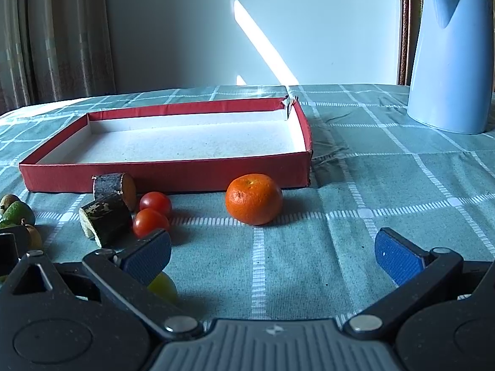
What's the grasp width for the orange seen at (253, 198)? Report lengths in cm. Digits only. 4.4
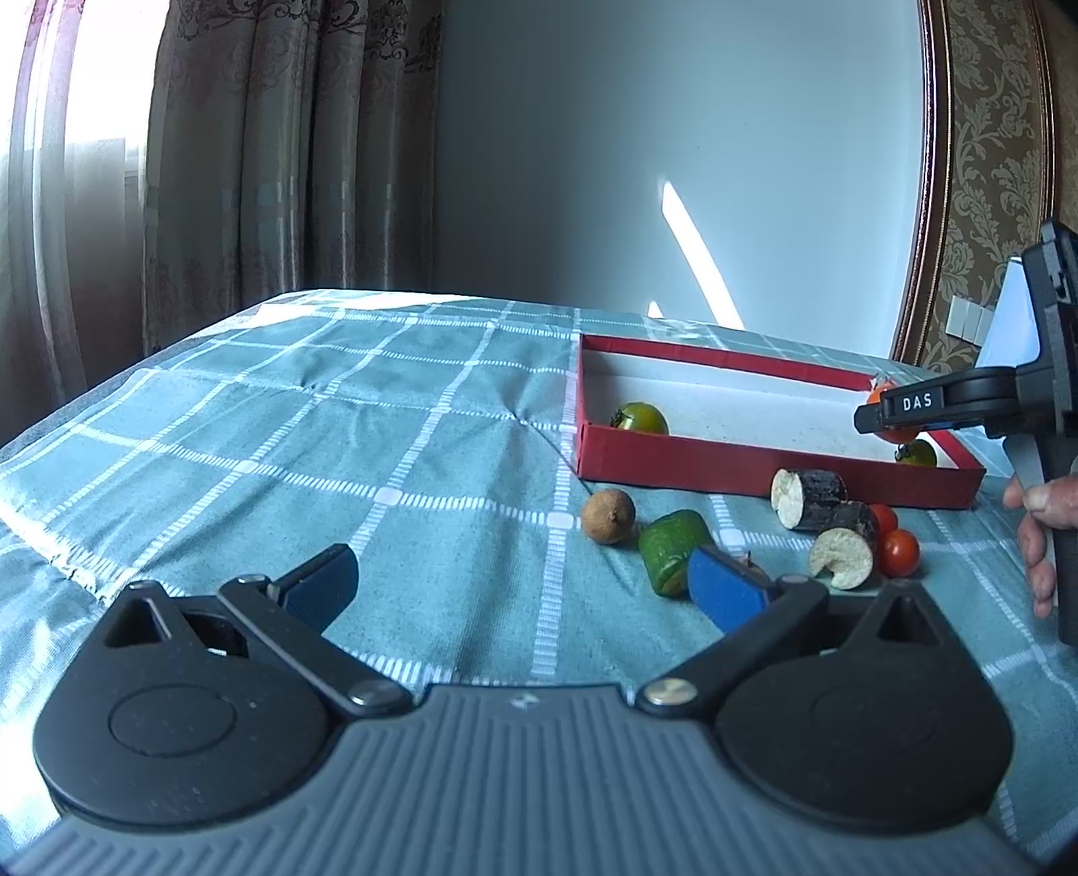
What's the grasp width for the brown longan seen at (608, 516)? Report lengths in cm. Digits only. 2.5
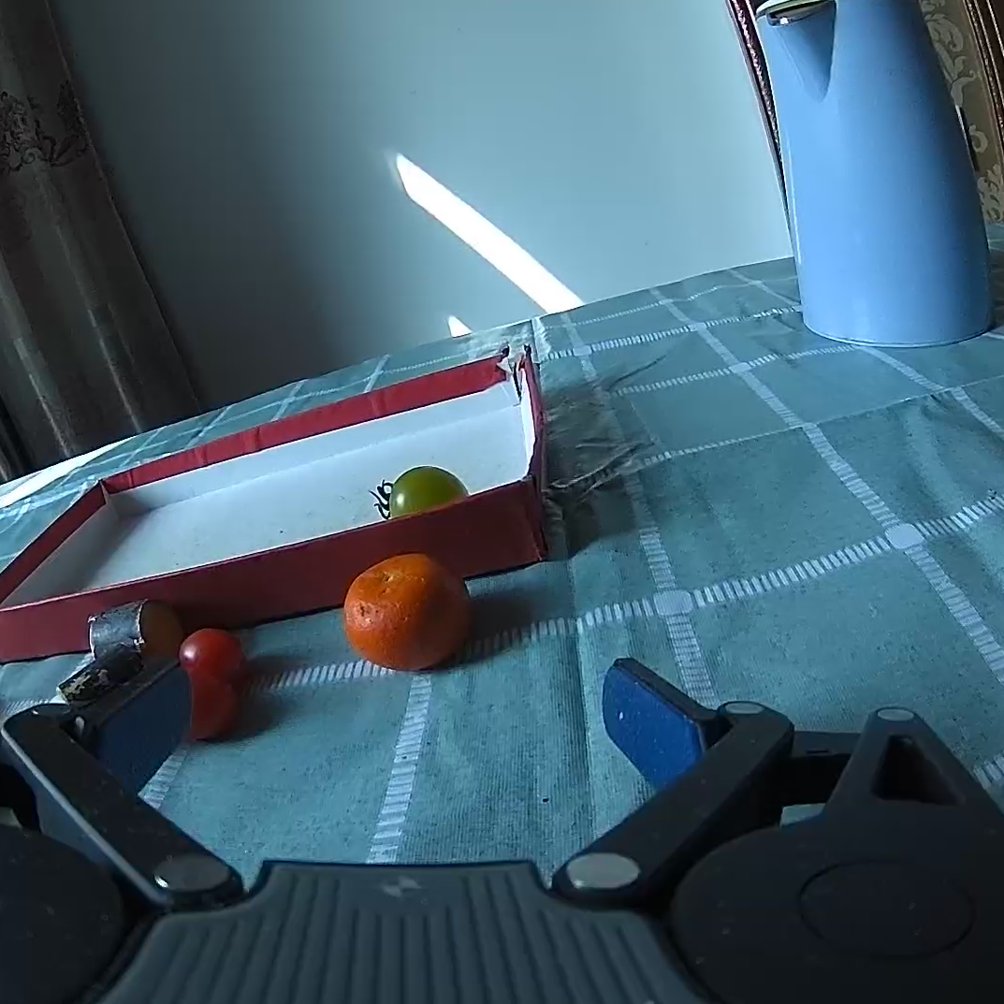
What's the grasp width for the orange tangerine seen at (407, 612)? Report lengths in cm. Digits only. 4.4
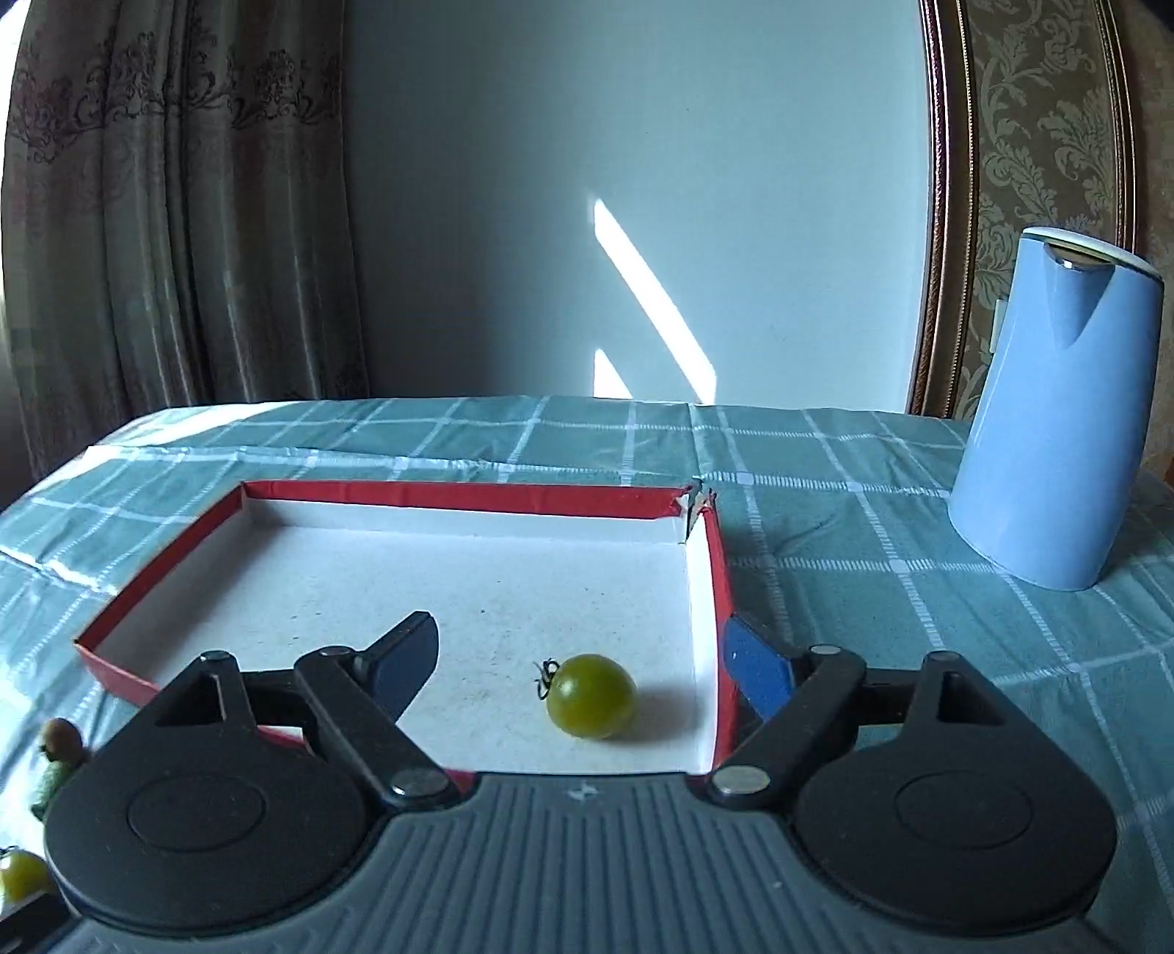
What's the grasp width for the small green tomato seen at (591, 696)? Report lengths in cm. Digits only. 3.7
